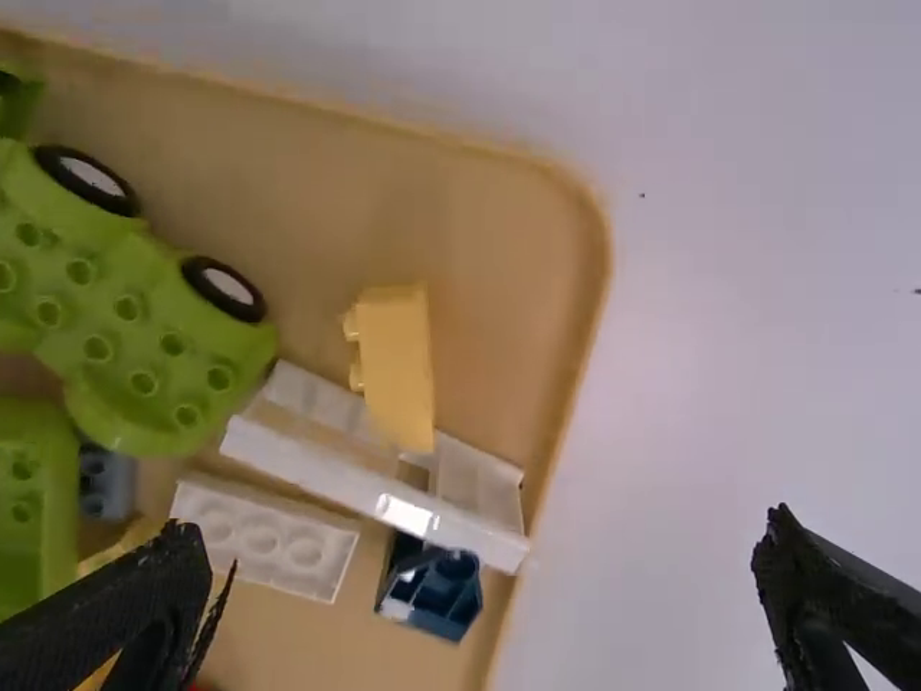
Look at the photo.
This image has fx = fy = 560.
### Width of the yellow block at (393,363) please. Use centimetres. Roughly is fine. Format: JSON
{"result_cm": 3}

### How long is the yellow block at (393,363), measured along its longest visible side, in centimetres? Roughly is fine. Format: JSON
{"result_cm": 5}

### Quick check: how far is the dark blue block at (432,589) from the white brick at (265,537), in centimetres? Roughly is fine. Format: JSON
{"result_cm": 7}

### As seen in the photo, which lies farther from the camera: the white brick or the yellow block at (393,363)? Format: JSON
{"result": "white brick"}

